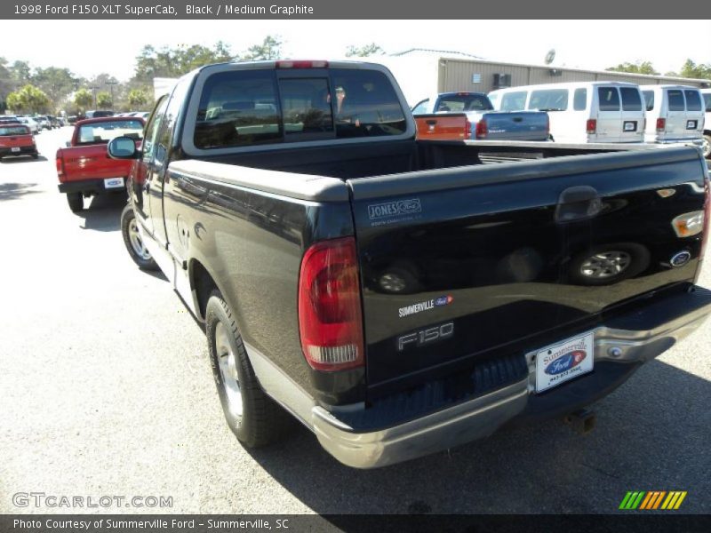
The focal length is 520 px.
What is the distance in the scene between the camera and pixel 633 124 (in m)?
12.7

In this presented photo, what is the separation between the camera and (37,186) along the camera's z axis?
14.6 meters

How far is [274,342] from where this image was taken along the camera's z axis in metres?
2.20

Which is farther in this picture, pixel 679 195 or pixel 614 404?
pixel 614 404

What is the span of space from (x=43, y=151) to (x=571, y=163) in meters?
32.6

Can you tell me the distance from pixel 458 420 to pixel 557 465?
1045 millimetres

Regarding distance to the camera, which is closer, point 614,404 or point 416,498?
point 416,498

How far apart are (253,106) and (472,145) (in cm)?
166

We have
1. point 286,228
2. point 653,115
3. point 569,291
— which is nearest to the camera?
point 286,228

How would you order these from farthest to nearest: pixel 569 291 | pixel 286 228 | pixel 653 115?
pixel 653 115 > pixel 569 291 > pixel 286 228

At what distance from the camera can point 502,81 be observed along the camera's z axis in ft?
91.7

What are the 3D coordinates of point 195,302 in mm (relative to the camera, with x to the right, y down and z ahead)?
(-1018, 228, 3299)

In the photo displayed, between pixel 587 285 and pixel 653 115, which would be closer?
pixel 587 285

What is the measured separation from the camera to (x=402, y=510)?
8.03 feet

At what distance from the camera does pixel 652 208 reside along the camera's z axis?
2.49m

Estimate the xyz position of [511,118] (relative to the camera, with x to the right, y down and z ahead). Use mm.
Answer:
(3354, -3182, 11180)

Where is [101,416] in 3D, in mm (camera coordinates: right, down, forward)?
(-1609, 950, 3297)

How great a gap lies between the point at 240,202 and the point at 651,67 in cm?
6965

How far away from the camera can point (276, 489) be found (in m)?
2.62

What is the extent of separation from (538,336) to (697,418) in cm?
143

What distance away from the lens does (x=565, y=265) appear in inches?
89.8

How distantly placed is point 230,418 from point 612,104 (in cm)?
1258

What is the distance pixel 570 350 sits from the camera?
2.39m
